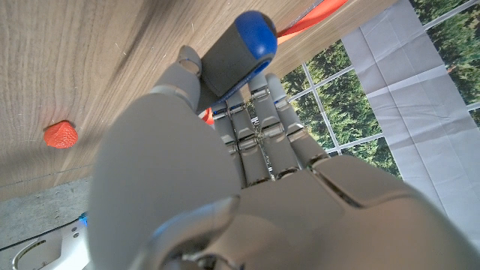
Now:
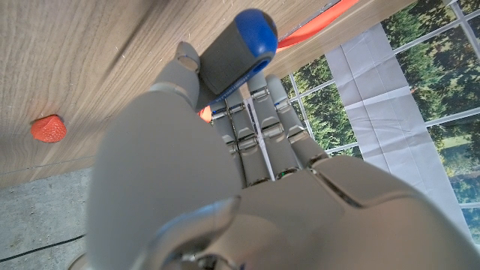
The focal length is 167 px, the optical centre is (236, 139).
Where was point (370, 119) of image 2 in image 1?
[398, 106]
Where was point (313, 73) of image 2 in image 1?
[328, 61]
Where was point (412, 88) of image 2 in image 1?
[448, 67]
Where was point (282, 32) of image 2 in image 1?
[294, 15]
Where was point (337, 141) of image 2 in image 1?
[359, 133]
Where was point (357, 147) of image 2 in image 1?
[383, 138]
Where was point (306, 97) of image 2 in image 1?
[322, 88]
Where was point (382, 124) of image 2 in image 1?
[413, 110]
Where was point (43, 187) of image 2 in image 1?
[65, 192]
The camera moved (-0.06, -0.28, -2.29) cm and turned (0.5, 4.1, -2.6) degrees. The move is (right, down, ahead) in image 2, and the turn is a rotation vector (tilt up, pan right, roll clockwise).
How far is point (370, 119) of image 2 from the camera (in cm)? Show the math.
Same point in image 1: (398, 106)
Lens distortion: small
With the camera's turn undone = (398, 106) rotated by (-0.5, -4.1, 2.6) degrees = (377, 116)
Shift in x = 377 − 370 = 7 px, too small to triangulate
Depth by eye ≈ 49.6 cm
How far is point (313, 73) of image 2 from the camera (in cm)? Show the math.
Same point in image 1: (328, 61)
Lens distortion: small, but non-square pixels can throw off triangulation
Depth by eye ≈ 56.7 cm
